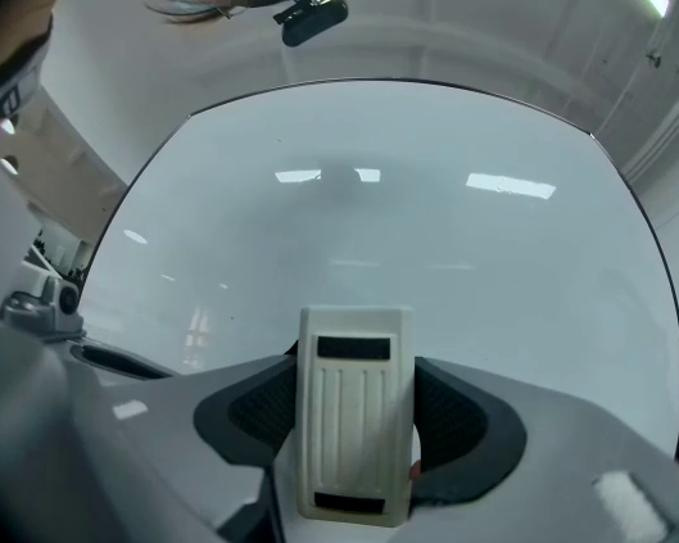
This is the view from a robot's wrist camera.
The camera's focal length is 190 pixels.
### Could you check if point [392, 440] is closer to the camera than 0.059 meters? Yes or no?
no

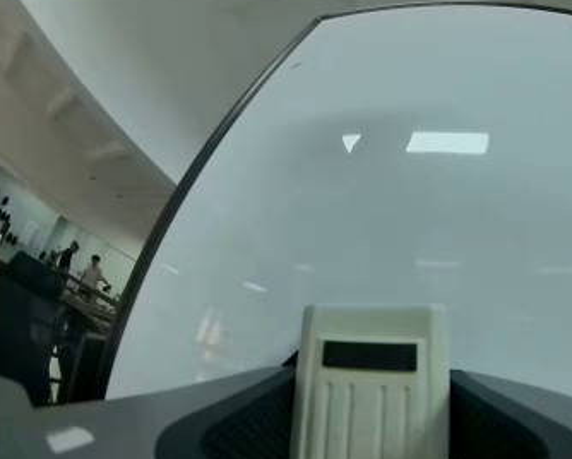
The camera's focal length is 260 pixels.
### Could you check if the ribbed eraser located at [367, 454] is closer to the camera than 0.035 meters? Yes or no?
no

